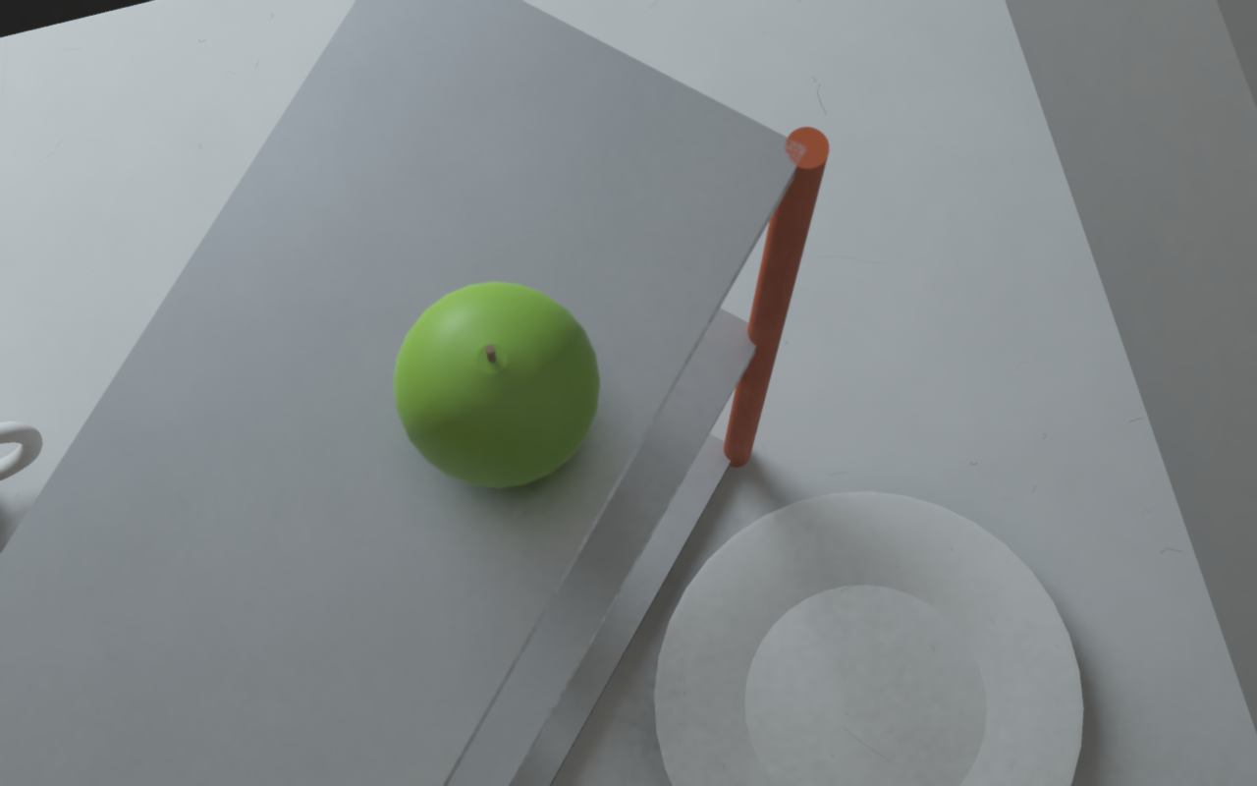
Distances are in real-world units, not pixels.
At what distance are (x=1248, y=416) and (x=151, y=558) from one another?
517 mm

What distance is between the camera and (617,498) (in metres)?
0.872

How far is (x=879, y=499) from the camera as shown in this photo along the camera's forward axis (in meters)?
1.074

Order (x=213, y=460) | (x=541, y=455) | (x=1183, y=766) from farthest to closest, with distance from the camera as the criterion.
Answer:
(x=1183, y=766) → (x=213, y=460) → (x=541, y=455)

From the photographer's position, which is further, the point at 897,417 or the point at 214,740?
the point at 897,417

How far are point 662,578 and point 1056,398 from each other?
0.222 metres

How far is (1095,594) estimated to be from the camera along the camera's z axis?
1.080m

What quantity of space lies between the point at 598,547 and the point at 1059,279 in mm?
366

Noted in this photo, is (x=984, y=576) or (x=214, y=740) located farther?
(x=984, y=576)

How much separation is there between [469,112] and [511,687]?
0.257 meters

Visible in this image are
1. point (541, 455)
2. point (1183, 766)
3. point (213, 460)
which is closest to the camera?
point (541, 455)

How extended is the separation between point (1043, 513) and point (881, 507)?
0.277 ft

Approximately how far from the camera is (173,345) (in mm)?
676

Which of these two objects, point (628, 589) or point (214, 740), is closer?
point (214, 740)

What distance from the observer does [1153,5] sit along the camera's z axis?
0.947 meters

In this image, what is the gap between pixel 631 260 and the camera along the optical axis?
0.684 meters

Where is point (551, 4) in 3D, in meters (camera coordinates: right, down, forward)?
(-0.041, -0.207, 1.160)

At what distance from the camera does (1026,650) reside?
1060 mm

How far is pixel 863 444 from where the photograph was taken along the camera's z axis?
1.099 metres

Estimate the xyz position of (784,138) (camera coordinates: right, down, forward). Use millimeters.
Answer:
(50, -81, 695)

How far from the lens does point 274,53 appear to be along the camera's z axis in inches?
45.36

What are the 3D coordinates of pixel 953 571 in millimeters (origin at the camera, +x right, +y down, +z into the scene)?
(159, 87, 1071)

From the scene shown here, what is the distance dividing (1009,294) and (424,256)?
1.665ft
